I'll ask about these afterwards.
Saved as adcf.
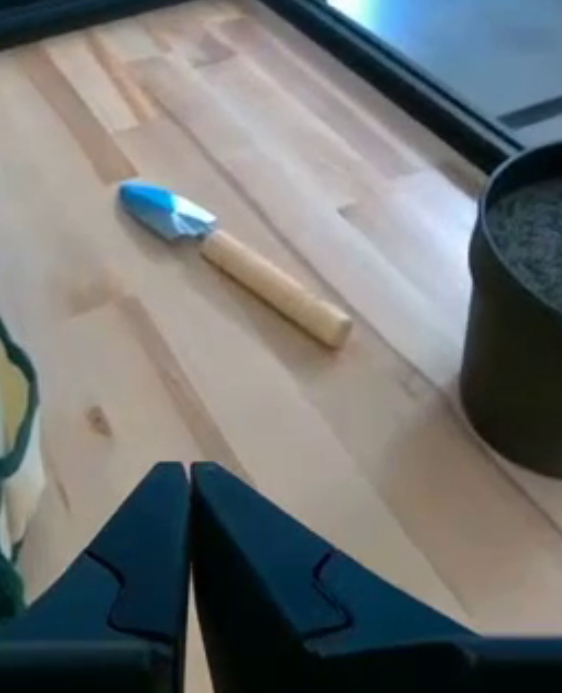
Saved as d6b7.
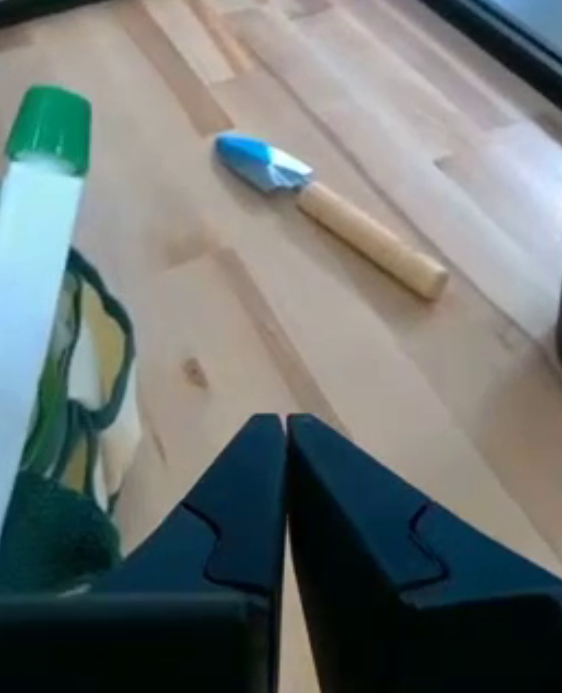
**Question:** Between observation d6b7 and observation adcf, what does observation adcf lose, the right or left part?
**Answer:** left

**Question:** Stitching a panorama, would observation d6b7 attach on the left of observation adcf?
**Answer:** yes

